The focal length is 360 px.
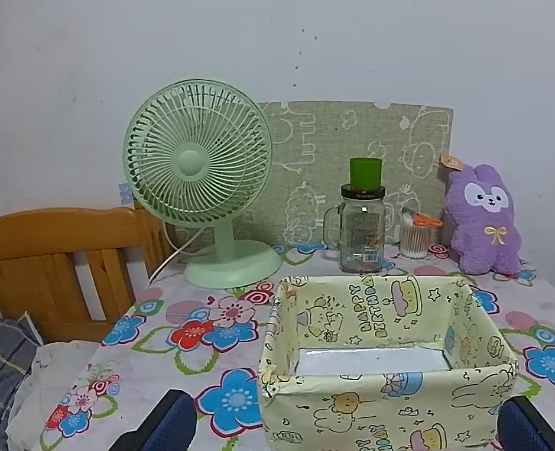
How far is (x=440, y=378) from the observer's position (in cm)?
21.5

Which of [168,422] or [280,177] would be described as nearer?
[168,422]

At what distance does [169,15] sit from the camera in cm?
62.9

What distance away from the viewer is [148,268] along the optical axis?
2.482 feet

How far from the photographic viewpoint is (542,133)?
0.61 metres

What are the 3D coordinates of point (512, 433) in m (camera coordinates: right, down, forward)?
(0.066, 0.059, 0.076)

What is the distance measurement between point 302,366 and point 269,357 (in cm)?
12.6

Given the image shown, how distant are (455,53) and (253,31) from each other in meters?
0.38

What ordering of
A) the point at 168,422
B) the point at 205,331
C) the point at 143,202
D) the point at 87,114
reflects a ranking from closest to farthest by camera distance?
the point at 168,422 < the point at 205,331 < the point at 143,202 < the point at 87,114

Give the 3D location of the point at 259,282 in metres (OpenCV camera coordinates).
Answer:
(-0.030, 0.093, 0.593)

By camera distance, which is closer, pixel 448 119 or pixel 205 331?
pixel 205 331

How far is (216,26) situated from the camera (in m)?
0.63

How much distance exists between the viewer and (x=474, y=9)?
0.55 meters

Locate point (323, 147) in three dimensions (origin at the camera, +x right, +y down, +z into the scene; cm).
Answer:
(8.3, -15.1, 68.7)

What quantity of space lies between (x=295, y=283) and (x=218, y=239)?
28.8cm

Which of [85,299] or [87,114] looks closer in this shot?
[87,114]

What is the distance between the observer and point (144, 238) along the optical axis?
73.5 cm

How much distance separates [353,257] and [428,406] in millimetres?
368

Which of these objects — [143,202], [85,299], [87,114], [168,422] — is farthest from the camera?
[85,299]

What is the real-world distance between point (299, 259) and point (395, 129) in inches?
12.14

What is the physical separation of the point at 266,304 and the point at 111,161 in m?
0.48

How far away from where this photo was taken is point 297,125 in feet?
2.23

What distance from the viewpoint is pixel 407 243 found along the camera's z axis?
647 millimetres
